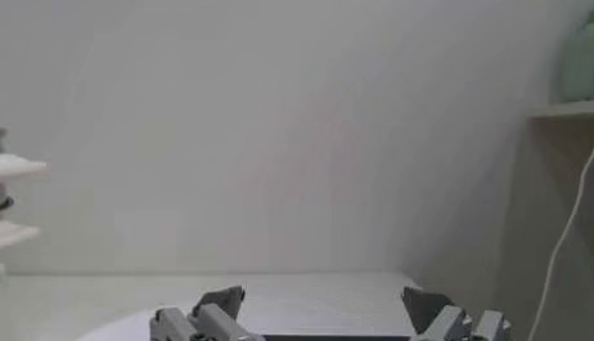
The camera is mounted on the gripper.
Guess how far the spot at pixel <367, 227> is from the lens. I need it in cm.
69.8
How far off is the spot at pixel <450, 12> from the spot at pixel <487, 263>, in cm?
43.0
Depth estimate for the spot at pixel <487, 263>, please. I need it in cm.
73.2
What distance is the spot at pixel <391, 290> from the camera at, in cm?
62.0
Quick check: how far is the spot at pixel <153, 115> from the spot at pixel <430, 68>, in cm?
44.1
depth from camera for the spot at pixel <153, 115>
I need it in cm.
64.2
